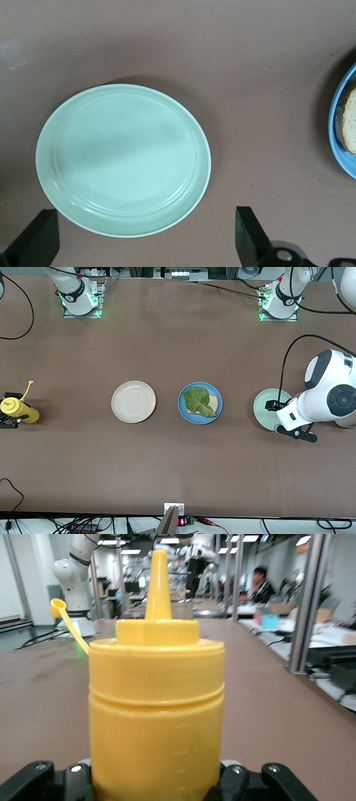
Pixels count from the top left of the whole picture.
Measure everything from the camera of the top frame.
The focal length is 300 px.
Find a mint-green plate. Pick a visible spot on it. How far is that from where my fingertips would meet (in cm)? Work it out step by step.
Where the fingertips would meet: pixel (149, 214), depth ≈ 16.4 cm
Mint-green plate: pixel (124, 158), depth ≈ 36.2 cm
Forward = object depth - fingertip depth = 36.2 - 16.4 = 19.8 cm
Right of the fingertips ≈ -4.2 cm
Down from the fingertips ≈ 0.7 cm
Distance = sqrt(forward^2 + right^2 + down^2) = sqrt(19.8^2 + (-4.2)^2 + 0.7^2) = 20.3 cm
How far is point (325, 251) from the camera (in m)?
0.426
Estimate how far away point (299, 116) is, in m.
0.359
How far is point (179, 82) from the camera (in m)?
0.340
